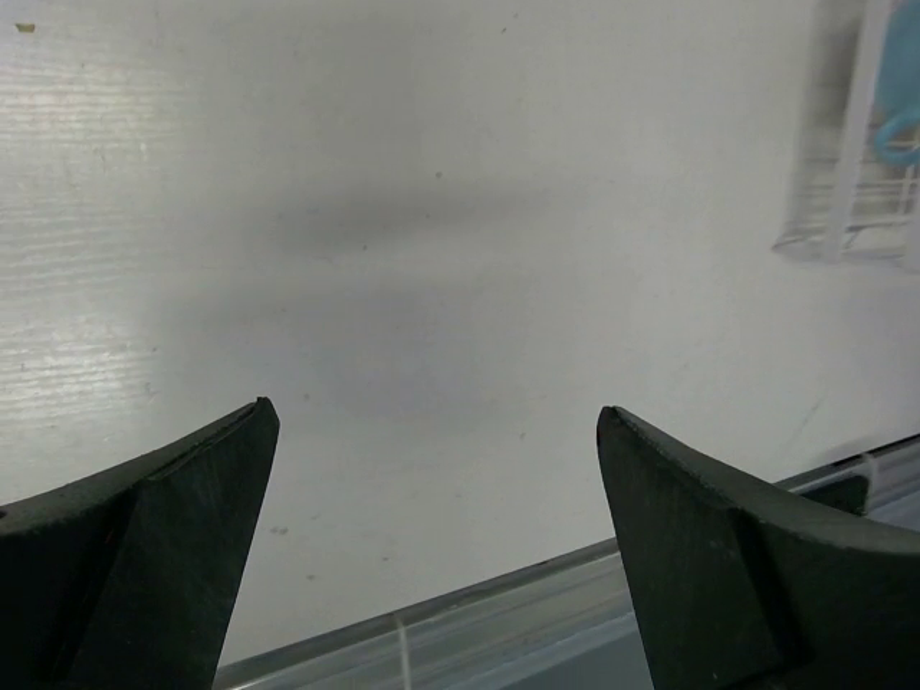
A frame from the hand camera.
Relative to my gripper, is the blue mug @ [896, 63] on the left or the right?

right

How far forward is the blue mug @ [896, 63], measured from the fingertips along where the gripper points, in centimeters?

29.4 cm

